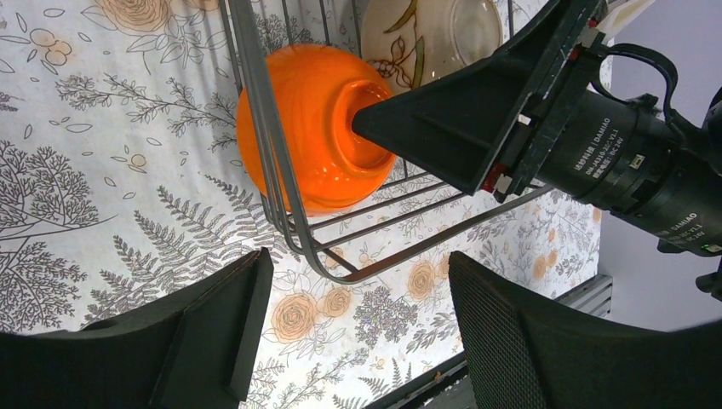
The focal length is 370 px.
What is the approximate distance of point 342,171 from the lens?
8.42 inches

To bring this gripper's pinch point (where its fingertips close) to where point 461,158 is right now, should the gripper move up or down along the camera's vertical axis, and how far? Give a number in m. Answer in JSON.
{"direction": "up", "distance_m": 0.044}

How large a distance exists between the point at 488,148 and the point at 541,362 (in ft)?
0.399

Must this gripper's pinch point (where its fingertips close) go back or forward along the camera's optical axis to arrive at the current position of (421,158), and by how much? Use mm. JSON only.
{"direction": "forward", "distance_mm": 41}

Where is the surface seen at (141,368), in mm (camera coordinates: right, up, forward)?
(-39, -28, 63)

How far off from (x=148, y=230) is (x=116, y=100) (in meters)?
0.077

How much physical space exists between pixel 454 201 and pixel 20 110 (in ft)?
1.160

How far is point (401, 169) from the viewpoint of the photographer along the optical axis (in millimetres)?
349

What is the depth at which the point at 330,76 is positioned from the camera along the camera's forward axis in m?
0.208

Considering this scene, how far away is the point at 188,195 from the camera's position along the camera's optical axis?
23.5 cm

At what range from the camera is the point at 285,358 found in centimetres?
29.2

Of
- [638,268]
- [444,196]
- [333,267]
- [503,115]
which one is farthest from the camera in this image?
[638,268]

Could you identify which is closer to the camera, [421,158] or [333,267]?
[421,158]

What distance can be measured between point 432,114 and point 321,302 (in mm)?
189

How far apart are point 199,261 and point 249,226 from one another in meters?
0.041

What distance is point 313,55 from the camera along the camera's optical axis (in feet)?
0.703

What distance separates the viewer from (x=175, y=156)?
22.8cm

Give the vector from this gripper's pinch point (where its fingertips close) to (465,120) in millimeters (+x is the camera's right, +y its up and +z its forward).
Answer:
(53, 62, 31)

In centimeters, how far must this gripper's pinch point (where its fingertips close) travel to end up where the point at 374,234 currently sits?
18.8

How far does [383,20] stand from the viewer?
0.845 ft

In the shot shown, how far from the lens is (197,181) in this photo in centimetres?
23.8

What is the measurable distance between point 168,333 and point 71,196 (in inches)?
7.00

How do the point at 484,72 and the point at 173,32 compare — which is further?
the point at 173,32

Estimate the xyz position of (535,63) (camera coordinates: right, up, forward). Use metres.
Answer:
(0.078, 0.066, 0.164)

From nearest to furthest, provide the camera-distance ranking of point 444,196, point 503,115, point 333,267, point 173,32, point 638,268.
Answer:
point 503,115
point 173,32
point 333,267
point 444,196
point 638,268

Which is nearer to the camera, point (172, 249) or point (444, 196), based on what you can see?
point (172, 249)

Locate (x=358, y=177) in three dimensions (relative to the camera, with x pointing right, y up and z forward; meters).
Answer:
(-0.002, 0.019, 0.222)
